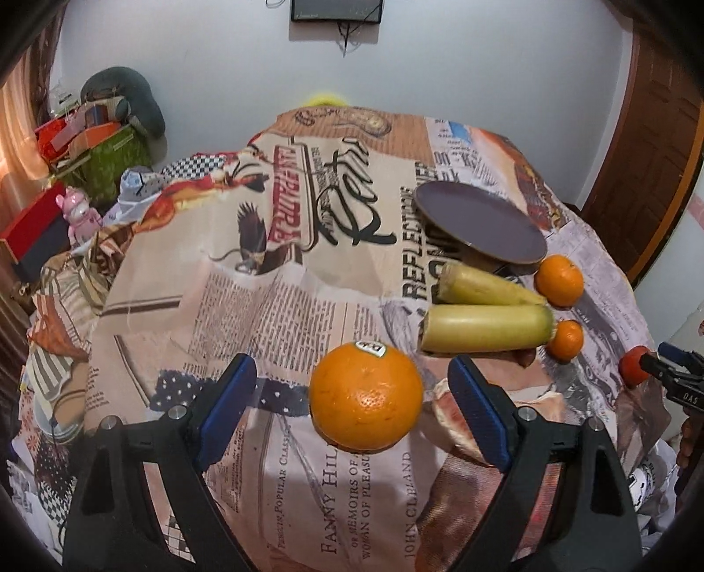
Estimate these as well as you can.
The direct distance between the dark purple plate near column 479, row 222 and the surface at column 573, row 334 works out to 20.1 cm.
Of the dark purple plate near column 479, row 222 and the large stickered orange near column 366, row 396, the camera is closer to the large stickered orange.
From the viewpoint of this photo, the surface at column 177, row 325 is 20.9 cm away.
Of the surface at column 159, row 314 and the surface at column 169, row 109, the one with the larger depth is the surface at column 169, row 109.
